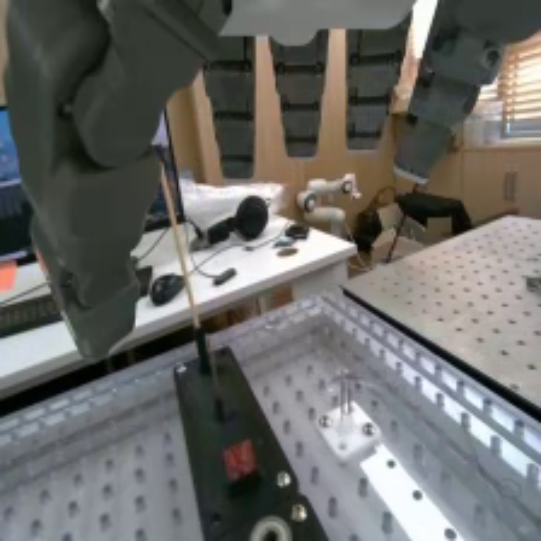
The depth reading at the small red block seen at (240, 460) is twenty-three centimetres.
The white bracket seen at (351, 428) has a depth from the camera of twenty-six centimetres.
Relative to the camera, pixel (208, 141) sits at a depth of two hundred forty-five centimetres.
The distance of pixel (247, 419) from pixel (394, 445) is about twelve centimetres.
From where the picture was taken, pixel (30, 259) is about ninety-two centimetres away.
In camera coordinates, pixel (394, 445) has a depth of twenty-five centimetres.
